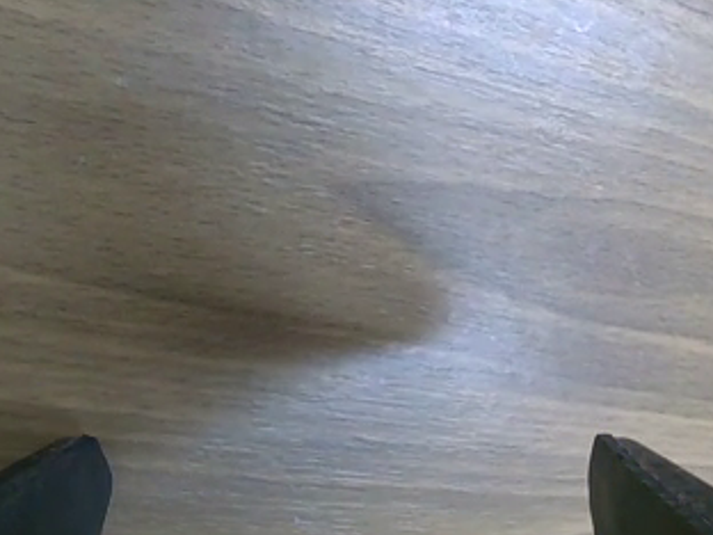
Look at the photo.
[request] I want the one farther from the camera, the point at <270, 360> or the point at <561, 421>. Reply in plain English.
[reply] The farther one is the point at <561, 421>.
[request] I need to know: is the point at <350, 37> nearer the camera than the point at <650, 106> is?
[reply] Yep
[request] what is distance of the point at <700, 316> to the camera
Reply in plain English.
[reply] 19 centimeters or so.
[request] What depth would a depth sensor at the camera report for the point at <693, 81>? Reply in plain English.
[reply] 17 centimeters.
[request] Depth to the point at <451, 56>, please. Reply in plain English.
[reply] Roughly 15 centimeters.
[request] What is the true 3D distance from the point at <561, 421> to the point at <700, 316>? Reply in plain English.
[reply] Looks like 4 centimeters.
